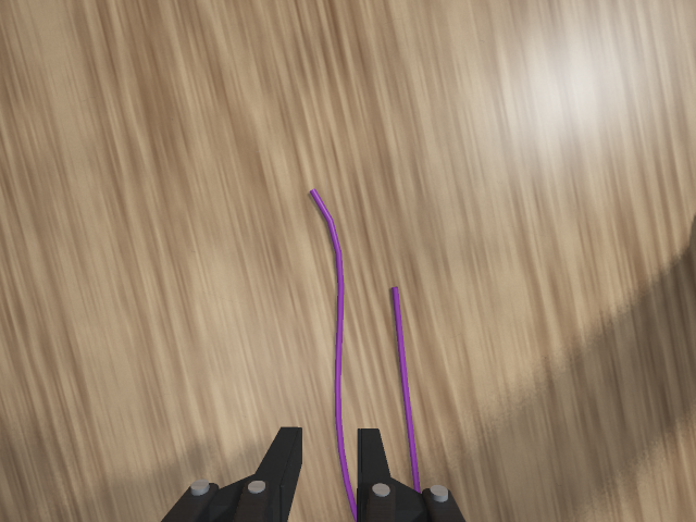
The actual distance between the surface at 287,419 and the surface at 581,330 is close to 7.0 in.
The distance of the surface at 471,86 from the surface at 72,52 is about 9.0 in.
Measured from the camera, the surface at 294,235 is 8.8 in away.
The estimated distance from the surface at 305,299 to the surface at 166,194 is 4.0 in.
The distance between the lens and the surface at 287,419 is 9.2 in.
